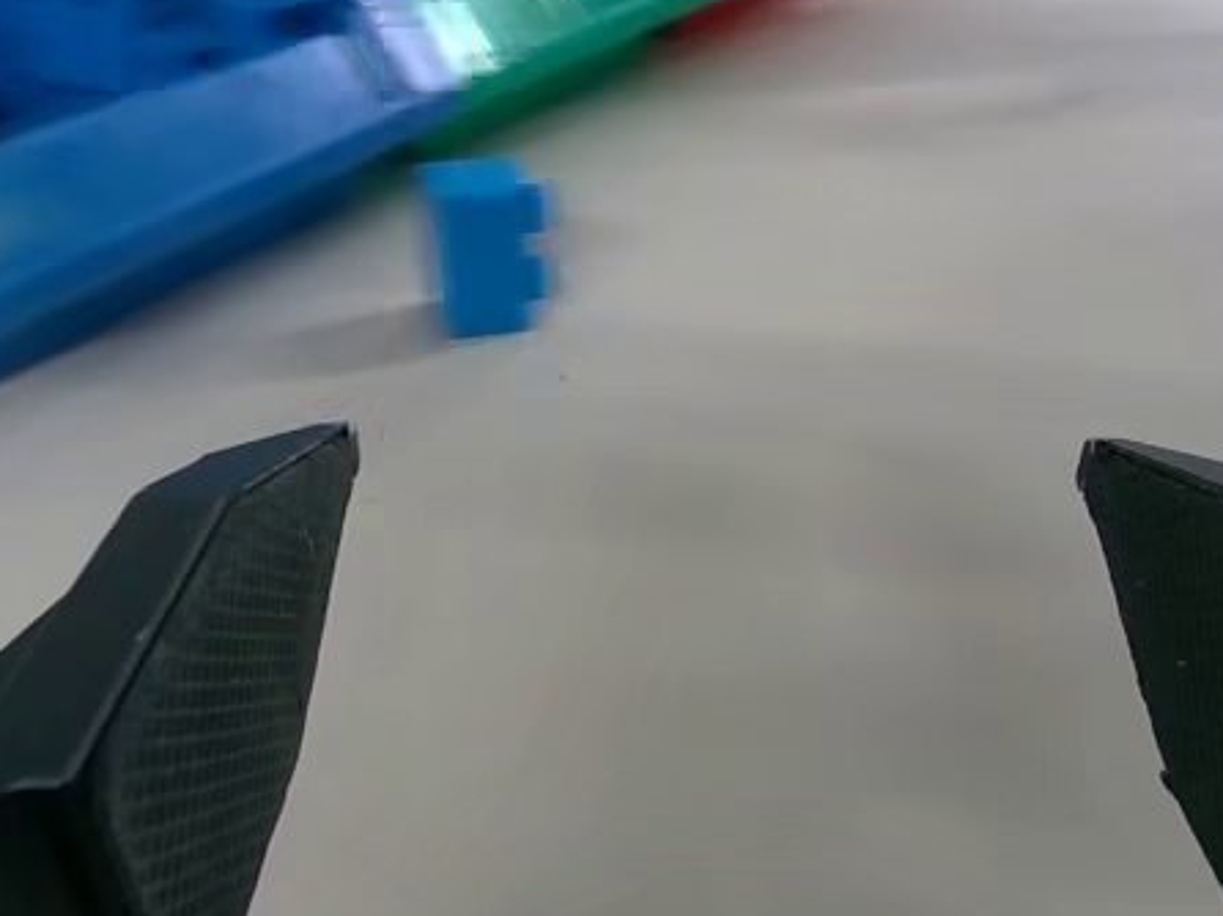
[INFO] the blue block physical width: 2.2 centimeters.
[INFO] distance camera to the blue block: 21.0 centimeters.
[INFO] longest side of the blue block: 3.5 centimeters.
